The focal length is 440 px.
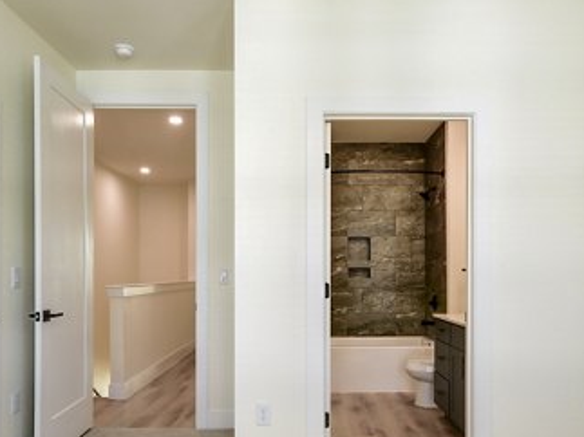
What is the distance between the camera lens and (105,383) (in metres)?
5.03

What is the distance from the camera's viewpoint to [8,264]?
2510 mm

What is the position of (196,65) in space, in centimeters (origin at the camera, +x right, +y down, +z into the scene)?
(-68, -107, 335)

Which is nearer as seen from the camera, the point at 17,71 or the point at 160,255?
the point at 17,71

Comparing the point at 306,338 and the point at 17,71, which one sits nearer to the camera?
the point at 306,338

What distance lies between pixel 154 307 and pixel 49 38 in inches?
116

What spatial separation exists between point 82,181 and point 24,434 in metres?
1.63

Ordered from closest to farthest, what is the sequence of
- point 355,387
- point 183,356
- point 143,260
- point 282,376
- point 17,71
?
point 282,376, point 17,71, point 355,387, point 183,356, point 143,260

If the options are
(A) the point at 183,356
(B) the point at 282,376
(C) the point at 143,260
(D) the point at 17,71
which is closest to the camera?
(B) the point at 282,376

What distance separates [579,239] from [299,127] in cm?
159

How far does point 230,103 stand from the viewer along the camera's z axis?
3413 millimetres

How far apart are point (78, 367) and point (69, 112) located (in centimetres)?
167

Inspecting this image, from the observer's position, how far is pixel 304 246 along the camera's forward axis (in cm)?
233

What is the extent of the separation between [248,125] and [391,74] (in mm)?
802

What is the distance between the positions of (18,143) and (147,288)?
7.98ft

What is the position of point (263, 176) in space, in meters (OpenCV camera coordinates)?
(-0.15, -0.21, 2.38)

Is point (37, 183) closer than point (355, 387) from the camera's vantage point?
Yes

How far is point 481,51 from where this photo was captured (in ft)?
8.02

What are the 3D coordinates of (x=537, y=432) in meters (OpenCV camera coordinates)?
(1.30, 1.14, 2.20)

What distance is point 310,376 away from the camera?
2.24 metres

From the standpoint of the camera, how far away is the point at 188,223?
810 centimetres

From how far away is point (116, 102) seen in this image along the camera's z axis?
3.38 m

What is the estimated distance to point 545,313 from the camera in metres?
2.26
